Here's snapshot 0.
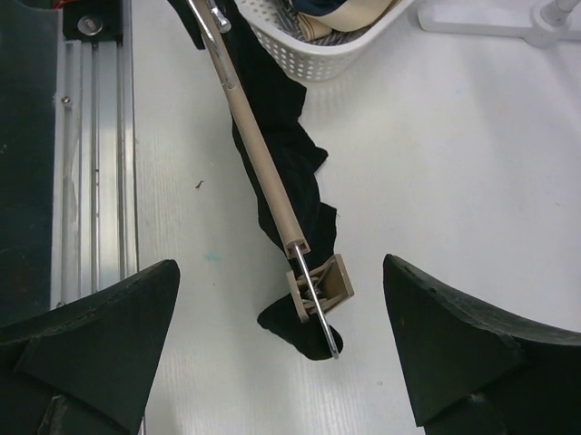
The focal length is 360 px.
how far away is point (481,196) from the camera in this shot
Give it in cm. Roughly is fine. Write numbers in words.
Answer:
forty-four centimetres
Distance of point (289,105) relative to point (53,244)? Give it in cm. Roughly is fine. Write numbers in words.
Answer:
twenty-nine centimetres
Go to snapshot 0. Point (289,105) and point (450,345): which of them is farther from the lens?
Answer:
point (289,105)
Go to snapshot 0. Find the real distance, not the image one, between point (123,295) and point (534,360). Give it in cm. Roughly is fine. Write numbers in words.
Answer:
ten centimetres
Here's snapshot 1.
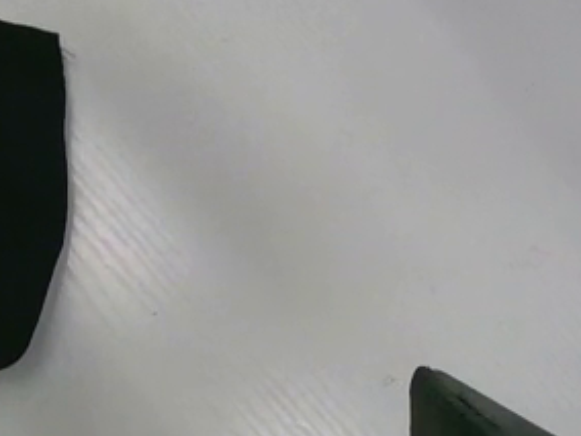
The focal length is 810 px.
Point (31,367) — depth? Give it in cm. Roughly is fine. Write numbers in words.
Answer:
thirty-one centimetres
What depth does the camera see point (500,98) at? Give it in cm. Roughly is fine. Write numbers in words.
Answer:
thirty-eight centimetres
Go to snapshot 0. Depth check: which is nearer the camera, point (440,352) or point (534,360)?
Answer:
point (534,360)
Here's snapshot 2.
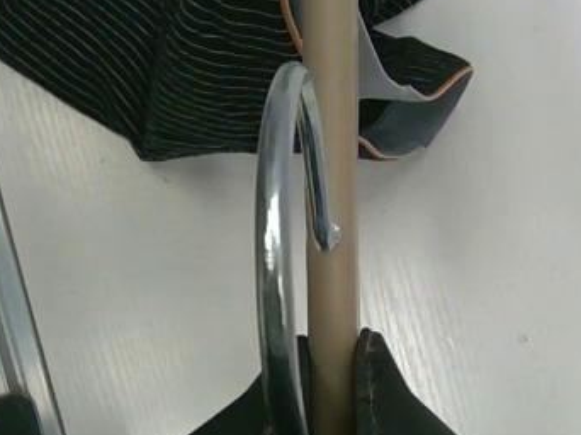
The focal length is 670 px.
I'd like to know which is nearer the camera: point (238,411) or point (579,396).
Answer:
point (238,411)
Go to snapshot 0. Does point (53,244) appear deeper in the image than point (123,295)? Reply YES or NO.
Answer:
YES
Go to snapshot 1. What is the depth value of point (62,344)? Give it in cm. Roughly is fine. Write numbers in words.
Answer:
thirty-two centimetres
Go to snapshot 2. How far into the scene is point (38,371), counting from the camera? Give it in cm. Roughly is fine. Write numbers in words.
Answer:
thirty-four centimetres
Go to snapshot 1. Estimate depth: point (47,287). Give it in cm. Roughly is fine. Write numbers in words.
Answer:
thirty-two centimetres
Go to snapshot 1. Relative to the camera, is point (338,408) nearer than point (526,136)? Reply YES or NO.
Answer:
YES
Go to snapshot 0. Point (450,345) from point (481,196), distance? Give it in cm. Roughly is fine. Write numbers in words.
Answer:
forty-one centimetres
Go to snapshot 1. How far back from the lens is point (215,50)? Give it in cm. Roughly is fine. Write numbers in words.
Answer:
thirty-seven centimetres
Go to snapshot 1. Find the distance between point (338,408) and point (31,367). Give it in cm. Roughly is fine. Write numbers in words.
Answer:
thirteen centimetres
